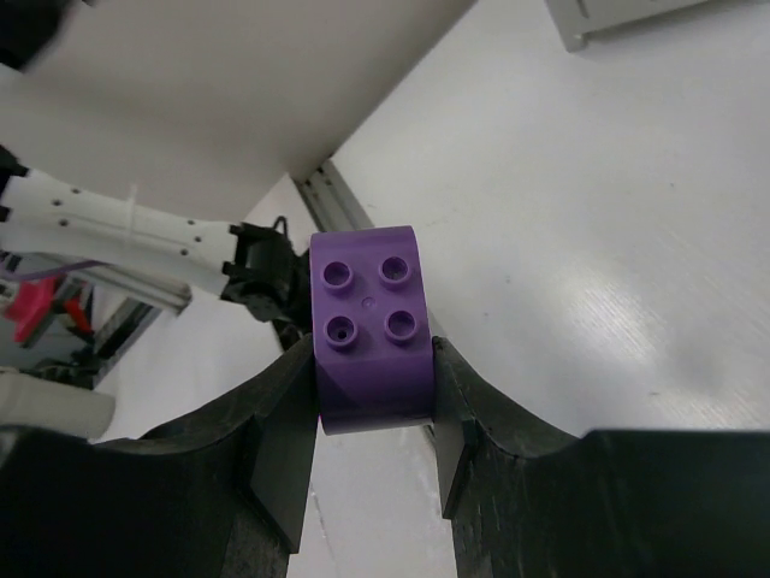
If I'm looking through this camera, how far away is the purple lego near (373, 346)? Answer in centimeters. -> The camera is 12.7 cm from the purple lego near (373, 346).
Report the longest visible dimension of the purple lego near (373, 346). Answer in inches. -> About 2.3 in.
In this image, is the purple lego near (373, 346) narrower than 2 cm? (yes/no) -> no
